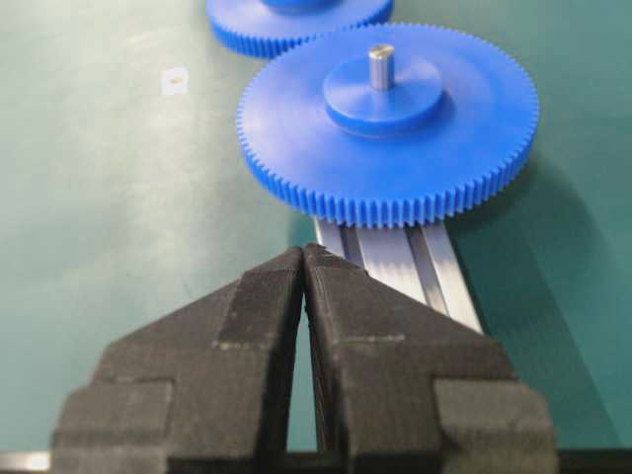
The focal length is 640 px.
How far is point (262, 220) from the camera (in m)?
0.353
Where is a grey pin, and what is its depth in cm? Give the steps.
Pixel: (381, 66)
Edges: (381, 44), (381, 91)
Span in the image = 91 − 44 = 47 px
True span ≈ 2.2 cm
Depth = focal length × true span / span in the image = 640 × 2.2 / 47 = 30.0 cm
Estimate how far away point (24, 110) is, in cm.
45.4
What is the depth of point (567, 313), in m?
0.291
